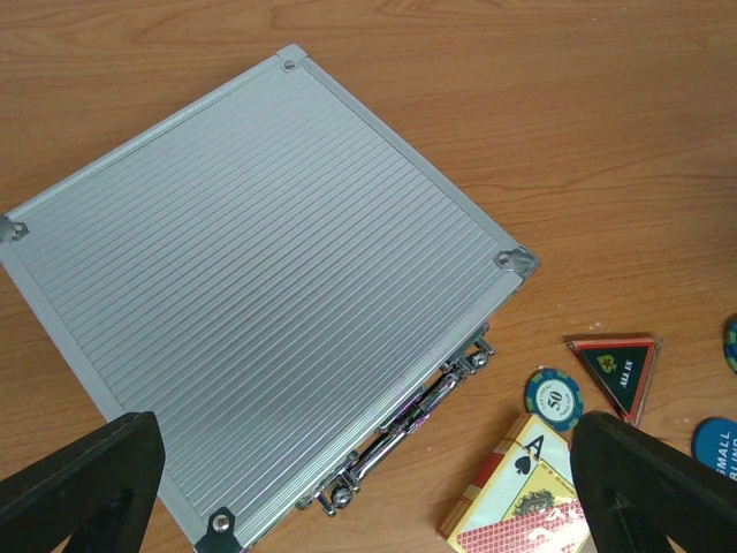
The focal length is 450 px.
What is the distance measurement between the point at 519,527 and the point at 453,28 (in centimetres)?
38.0

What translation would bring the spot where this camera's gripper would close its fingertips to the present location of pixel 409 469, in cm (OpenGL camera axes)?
(2.7, -8.2, -17.9)

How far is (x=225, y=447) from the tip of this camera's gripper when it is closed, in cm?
11.9

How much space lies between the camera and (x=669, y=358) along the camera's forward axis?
31.6 centimetres

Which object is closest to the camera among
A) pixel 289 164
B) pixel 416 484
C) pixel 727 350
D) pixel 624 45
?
pixel 289 164

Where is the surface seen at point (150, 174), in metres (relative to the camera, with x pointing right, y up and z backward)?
(-0.114, 0.056, -0.239)

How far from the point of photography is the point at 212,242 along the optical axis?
0.226 meters

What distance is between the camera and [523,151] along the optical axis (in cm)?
35.5

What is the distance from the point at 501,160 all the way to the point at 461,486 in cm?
23.7

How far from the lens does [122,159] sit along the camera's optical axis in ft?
0.793

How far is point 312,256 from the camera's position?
225 millimetres

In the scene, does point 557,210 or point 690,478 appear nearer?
point 690,478

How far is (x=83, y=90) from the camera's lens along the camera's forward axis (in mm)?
325

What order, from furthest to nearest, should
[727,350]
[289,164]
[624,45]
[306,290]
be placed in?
[624,45], [727,350], [289,164], [306,290]

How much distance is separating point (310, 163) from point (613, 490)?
20.8cm

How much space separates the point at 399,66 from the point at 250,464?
31.6cm

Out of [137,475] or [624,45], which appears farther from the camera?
[624,45]

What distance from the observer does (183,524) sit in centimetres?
17.9

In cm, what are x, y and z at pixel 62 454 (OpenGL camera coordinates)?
(-4.8, -2.8, -7.1)

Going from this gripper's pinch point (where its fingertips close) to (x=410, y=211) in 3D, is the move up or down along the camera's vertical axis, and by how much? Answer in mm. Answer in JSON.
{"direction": "up", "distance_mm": 70}

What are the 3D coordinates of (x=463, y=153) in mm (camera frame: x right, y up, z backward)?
(77, 97, -347)

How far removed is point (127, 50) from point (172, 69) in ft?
0.125

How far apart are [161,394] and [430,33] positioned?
0.348 metres

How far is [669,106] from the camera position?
387mm

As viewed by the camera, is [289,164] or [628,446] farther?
[289,164]

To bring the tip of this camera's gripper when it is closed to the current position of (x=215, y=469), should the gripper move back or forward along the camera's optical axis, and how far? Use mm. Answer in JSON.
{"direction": "forward", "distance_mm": 93}

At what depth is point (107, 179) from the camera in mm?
237
